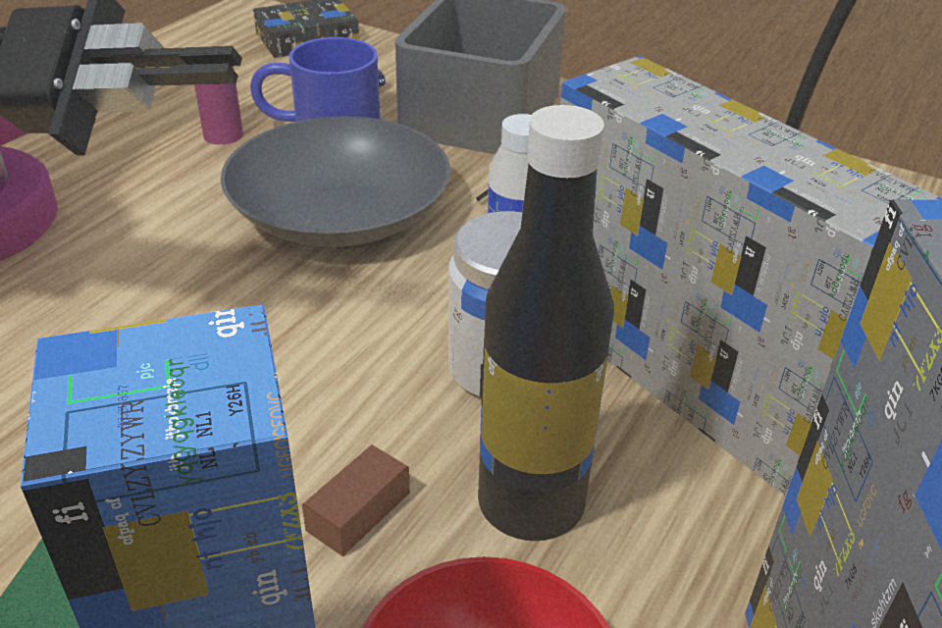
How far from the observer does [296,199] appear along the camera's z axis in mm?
754

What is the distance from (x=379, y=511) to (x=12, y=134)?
0.410 m

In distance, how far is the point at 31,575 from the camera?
1.436 feet

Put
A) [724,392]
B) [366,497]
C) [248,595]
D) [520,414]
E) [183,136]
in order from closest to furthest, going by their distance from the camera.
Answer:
1. [248,595]
2. [520,414]
3. [366,497]
4. [724,392]
5. [183,136]

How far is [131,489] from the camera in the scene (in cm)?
26.9

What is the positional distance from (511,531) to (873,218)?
9.41 inches

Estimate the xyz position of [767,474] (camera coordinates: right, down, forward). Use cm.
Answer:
(16.8, 9.1, 53.5)

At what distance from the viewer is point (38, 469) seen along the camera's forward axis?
261mm

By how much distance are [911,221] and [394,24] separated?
102.87 inches

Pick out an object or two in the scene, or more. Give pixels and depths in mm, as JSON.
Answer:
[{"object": "bowl", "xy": [336, 180], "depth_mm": 778}, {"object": "bin", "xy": [472, 83], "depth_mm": 791}]

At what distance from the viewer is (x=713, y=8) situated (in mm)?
2912

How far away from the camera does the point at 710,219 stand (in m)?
0.496

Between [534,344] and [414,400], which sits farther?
[414,400]

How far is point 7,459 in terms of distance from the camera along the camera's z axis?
54.0 cm

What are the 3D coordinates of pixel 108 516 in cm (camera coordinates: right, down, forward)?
(-10.5, 5.9, 27.4)

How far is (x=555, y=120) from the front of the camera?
38.3 centimetres

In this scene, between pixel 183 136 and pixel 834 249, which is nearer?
pixel 834 249

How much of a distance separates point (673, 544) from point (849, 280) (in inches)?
6.57
